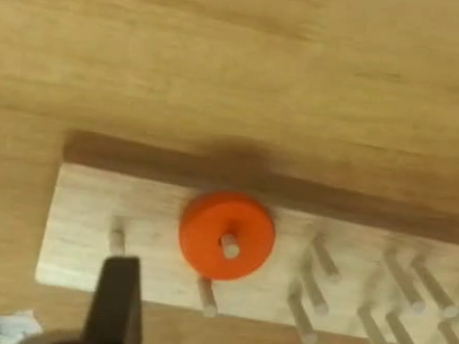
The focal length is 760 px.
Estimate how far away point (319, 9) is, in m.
0.273
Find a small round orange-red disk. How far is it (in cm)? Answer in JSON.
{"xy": [226, 227], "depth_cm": 28.2}
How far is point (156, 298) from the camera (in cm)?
30.4
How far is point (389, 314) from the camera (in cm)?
31.7
